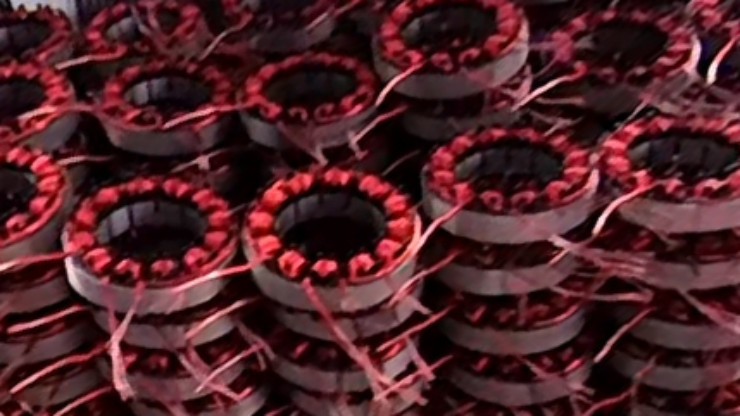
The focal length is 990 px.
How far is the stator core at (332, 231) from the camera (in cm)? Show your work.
Opposite edges: (243, 238), (420, 238)
Physical span ≈ 8.9 cm
Span in the image = 420 - 243 = 177 px
Distance = focal length · physical span / span in the image = 990 · 8.9 / 177 = 49.8 cm
